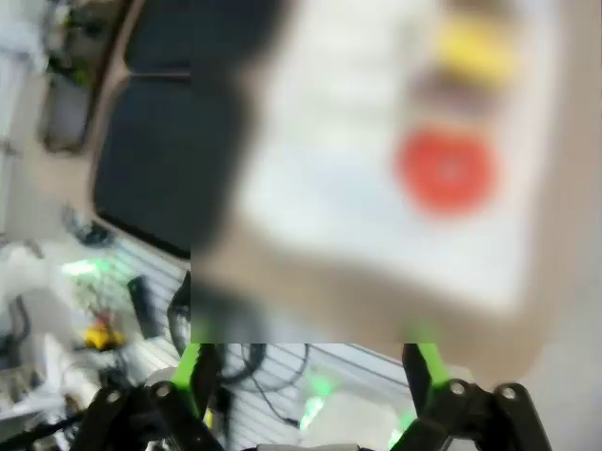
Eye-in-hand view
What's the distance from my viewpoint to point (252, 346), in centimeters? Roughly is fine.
62 cm
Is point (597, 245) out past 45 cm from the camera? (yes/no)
no
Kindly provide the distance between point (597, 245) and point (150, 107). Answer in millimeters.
669 mm
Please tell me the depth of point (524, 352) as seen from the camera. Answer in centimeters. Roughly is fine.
30 cm
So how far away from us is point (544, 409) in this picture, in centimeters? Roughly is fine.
29 cm
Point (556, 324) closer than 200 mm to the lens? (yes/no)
no
